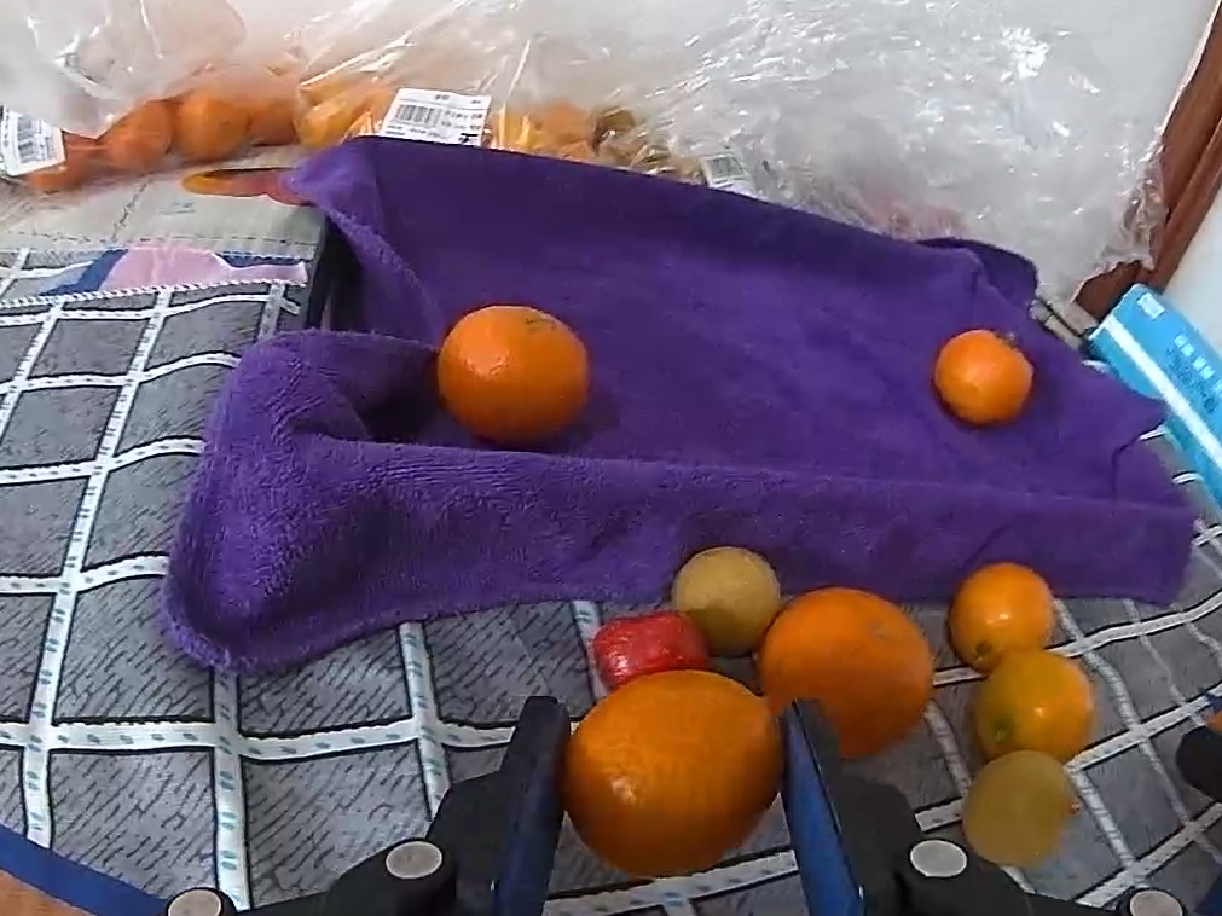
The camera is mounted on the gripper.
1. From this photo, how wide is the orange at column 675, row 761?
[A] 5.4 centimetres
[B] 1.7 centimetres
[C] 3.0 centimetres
C
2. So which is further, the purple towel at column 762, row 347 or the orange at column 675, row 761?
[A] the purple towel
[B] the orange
A
